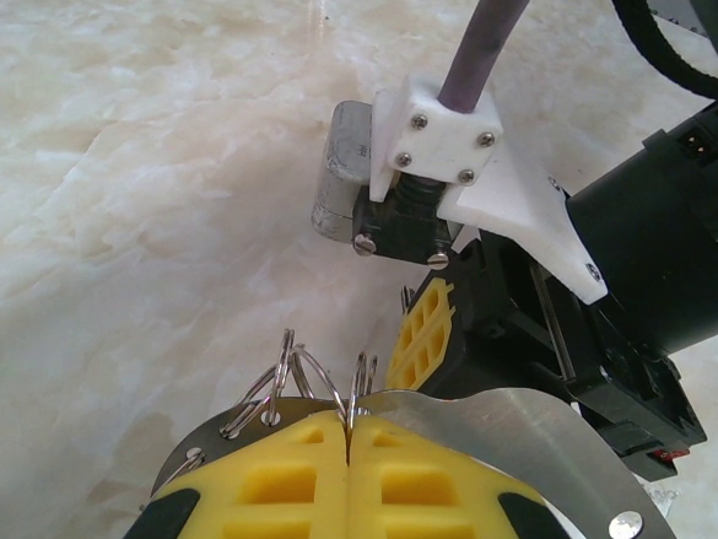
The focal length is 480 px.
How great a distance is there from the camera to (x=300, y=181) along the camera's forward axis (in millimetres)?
286

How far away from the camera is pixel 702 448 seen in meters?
0.227

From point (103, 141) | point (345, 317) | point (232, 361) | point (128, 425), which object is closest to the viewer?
point (128, 425)

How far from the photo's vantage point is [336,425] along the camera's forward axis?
8.6cm

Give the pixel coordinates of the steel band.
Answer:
[514,427]

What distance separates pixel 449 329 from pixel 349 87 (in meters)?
0.241

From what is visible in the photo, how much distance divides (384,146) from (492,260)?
5.8 cm

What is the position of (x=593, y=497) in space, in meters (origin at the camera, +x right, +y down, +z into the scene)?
(0.054, 0.052, 0.111)

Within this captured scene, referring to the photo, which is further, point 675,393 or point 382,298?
point 382,298

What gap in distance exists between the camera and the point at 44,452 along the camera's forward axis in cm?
18.4

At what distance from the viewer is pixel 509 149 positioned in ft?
0.456

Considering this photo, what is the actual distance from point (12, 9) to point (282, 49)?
0.199 metres

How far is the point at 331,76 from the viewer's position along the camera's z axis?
0.349 meters

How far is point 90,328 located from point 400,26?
13.28 inches

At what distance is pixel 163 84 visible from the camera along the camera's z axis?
0.318 metres

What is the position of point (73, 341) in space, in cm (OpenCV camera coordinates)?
(-12.8, 3.2, 21.1)

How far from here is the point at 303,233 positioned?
264 mm

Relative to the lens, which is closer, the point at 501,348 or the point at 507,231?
the point at 507,231
